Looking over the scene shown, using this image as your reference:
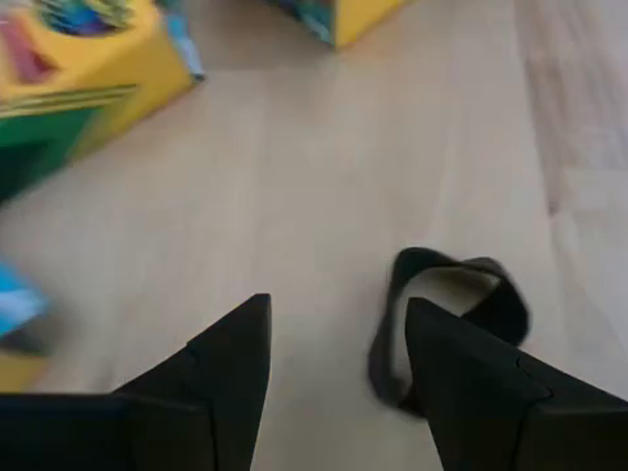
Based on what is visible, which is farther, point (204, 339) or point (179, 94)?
point (179, 94)

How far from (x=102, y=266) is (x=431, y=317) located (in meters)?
0.098

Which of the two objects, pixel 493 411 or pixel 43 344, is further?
pixel 43 344

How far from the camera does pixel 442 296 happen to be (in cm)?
12.2

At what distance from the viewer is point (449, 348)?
0.082 metres

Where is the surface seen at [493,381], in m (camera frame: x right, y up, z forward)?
(0.028, -0.023, 0.067)

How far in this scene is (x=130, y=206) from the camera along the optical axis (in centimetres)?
13.5

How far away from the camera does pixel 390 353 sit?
0.379 ft

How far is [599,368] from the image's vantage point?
0.369 feet

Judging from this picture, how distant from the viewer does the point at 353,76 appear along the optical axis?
0.492ft

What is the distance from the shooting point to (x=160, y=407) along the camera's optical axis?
0.041 metres

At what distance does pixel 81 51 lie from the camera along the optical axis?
13.1 cm

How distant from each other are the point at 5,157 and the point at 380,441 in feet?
0.471

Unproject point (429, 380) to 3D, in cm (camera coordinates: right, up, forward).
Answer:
(2.5, -3.1, 9.1)

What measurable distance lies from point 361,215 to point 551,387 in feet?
0.243

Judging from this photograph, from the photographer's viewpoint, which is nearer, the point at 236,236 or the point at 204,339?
the point at 204,339

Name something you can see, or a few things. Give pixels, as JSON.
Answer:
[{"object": "small black clip", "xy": [506, 312]}]

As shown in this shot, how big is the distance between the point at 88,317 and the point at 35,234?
37 mm
